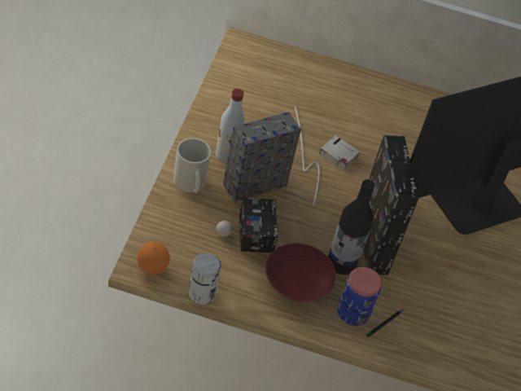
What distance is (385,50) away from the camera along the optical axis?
3129 mm

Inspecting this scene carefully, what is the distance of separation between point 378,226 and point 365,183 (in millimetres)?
173

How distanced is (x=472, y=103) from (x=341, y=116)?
0.598 m

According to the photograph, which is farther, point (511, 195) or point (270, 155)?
point (511, 195)

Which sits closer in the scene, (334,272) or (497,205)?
(334,272)

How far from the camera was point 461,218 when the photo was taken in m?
2.849

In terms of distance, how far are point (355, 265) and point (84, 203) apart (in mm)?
1228

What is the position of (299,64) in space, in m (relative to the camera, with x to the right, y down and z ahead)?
(0.113, -0.383, 3.161)

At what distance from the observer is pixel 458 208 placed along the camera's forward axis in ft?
9.423

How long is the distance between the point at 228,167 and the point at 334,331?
506mm

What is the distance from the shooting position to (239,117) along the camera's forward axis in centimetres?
275.8

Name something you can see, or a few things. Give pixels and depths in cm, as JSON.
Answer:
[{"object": "box", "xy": [390, 203], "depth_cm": 251.8}, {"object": "bottle", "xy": [229, 124], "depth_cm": 276.2}]

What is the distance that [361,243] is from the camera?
8.522 ft

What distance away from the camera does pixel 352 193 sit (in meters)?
2.863

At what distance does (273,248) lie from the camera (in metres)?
2.680

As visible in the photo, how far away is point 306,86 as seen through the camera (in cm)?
310.5

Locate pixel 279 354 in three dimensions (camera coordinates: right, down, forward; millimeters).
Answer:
(59, 487, 3307)
